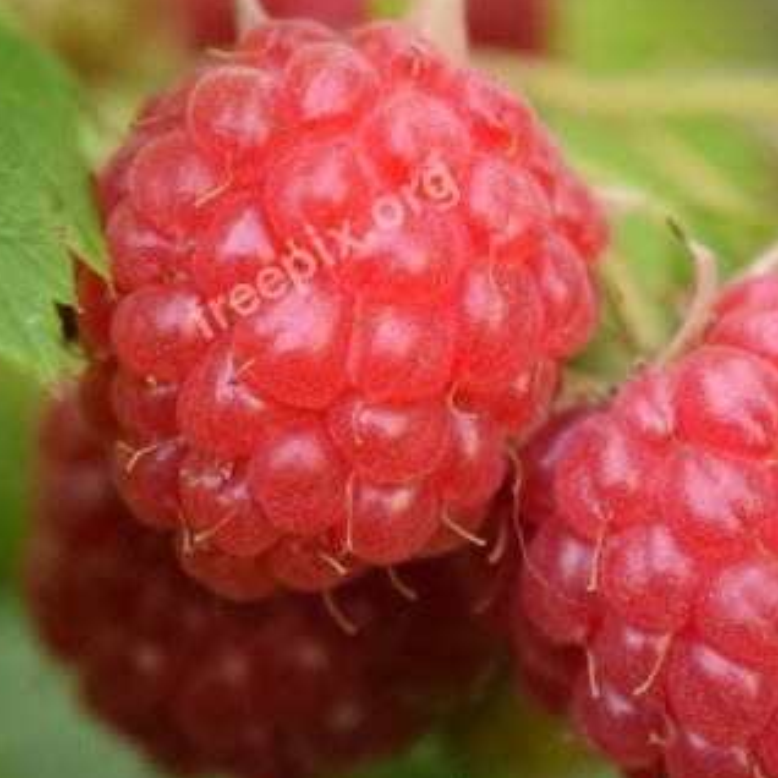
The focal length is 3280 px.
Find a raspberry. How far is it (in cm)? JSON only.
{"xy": [331, 302], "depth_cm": 11.9}
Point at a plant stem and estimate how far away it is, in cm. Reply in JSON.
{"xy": [700, 96], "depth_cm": 16.5}
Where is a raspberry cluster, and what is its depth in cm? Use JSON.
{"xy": [429, 424], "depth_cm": 11.9}
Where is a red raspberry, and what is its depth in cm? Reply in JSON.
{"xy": [766, 568], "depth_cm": 12.2}
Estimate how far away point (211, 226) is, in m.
0.12
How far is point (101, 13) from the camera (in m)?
0.19
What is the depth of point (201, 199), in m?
0.12
